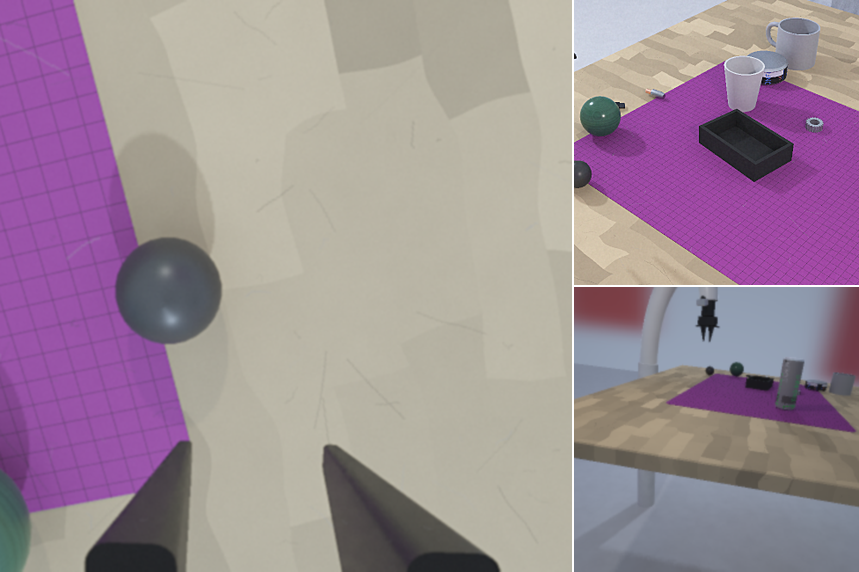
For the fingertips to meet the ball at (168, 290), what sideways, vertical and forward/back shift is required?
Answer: Left 0.02 metres, up 0.01 metres and forward 0.10 metres
